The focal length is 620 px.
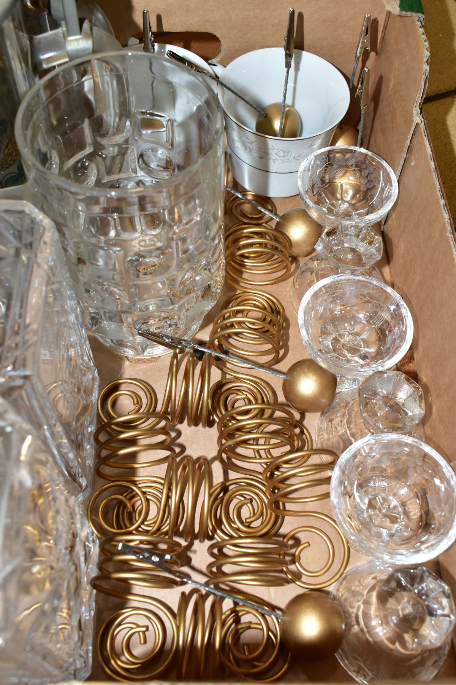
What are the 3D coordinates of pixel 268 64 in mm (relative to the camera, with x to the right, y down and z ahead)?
(38, -259, 577)

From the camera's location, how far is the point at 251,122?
58cm

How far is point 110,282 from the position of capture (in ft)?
1.34

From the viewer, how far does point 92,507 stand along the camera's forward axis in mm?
415

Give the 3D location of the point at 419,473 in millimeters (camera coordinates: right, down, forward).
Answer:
(125, 86, 405)

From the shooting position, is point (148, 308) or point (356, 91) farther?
point (356, 91)

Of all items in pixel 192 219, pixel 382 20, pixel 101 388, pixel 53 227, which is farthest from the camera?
pixel 382 20

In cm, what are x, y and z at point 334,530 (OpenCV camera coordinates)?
(7, 13, 42)

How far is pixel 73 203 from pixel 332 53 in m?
0.36

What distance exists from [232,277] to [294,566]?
236mm

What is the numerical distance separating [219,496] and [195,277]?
0.15 metres

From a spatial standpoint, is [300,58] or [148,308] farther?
[300,58]

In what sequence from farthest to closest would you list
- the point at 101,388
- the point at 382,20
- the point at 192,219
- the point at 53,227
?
the point at 382,20 > the point at 101,388 > the point at 192,219 > the point at 53,227

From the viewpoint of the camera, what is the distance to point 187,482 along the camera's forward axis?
0.39 m

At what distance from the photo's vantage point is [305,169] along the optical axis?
517 millimetres

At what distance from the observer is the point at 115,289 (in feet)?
1.35

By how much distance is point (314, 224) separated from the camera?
0.53m

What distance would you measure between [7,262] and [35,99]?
12 centimetres

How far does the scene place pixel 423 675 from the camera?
36cm

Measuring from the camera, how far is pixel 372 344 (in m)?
0.48

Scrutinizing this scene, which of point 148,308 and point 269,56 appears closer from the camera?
point 148,308

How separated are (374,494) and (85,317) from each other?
238 mm

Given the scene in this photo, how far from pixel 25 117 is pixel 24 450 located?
8.6 inches
